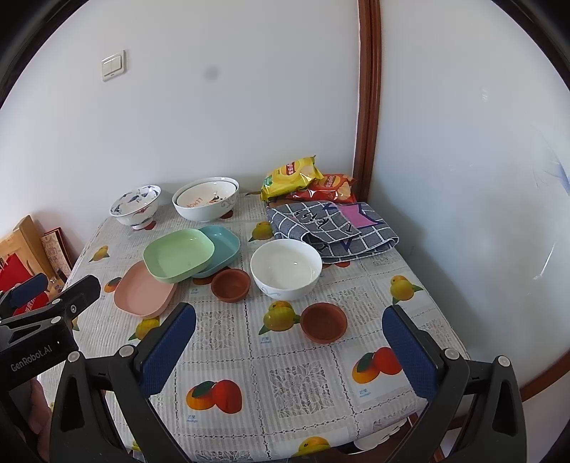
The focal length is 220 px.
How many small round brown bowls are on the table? Two small brown bowls
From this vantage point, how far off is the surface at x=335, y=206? ~21.1 inches
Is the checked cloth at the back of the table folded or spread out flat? The checked cloth is folded.
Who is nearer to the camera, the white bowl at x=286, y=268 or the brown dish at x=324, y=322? The brown dish
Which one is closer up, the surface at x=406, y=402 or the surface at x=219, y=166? The surface at x=406, y=402
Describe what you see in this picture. Your black gripper jaws are in front of a table with a fruit-patterned cover, holding several bowls and dishes, snack packets and a checked cloth, in a corner with pale walls.
